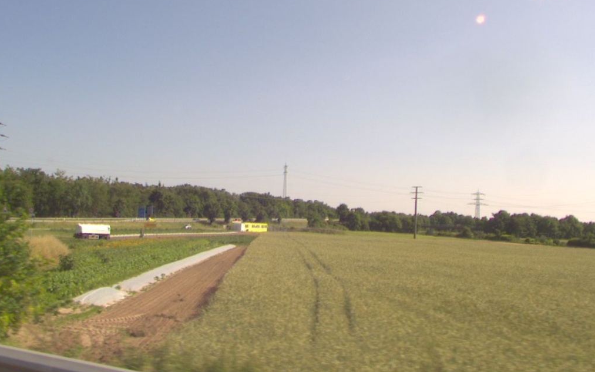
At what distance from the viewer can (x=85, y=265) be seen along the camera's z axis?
40655mm

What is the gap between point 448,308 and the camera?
85.5 ft

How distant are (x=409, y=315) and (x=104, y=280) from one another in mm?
21520

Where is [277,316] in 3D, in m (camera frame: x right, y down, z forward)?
(-0.82, 4.86, 22.22)

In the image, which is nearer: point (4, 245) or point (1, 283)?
point (1, 283)

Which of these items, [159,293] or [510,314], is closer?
[510,314]

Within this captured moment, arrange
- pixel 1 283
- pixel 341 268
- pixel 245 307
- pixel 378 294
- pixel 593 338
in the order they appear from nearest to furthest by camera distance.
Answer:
pixel 1 283
pixel 593 338
pixel 245 307
pixel 378 294
pixel 341 268

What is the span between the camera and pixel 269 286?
2937 centimetres

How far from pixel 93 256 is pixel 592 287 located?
3544 centimetres

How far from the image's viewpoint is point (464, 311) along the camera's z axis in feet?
85.6

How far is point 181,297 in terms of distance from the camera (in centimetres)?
3341

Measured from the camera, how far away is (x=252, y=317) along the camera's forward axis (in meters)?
20.8

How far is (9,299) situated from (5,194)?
7.32 ft

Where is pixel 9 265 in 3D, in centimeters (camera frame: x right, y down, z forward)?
(-616, 162, 1174)

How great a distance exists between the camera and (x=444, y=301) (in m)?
28.3

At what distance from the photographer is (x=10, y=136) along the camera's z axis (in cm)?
509

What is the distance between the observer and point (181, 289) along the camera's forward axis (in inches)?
1430

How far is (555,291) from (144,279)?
2639 cm

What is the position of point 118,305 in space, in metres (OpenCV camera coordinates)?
(-9.17, 5.89, 28.67)

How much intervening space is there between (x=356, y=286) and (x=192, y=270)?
20.9m

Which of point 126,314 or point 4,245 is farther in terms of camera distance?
point 126,314

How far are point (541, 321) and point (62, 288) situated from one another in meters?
22.9

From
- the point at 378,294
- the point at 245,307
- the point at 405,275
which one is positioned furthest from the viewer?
the point at 405,275
